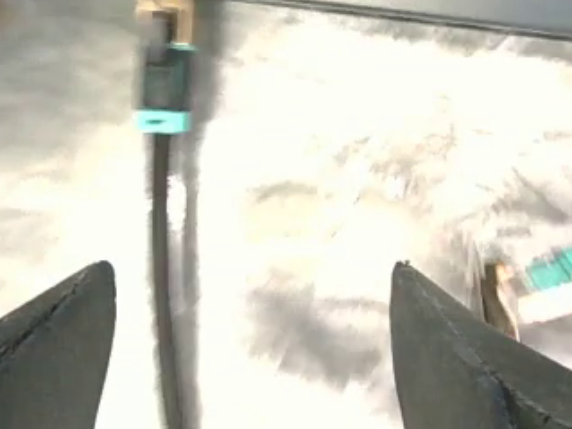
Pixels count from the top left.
Query: Camera distance of the spot at (194, 74)? No need to be exact.
Result: 0.19 meters
Query: Camera distance of the spot at (300, 399)? No need to be exact.
Result: 0.20 meters
Query: Camera distance of the spot at (524, 146)? No need to be exact.
Result: 0.17 meters
Query: Camera distance of the spot at (386, 151)? No need to be exact.
Result: 0.18 meters
Query: Camera distance of the spot at (418, 221)? No need to be exact.
Result: 0.18 meters
Query: Camera distance of the spot at (42, 185)? No need to be exact.
Result: 0.20 meters
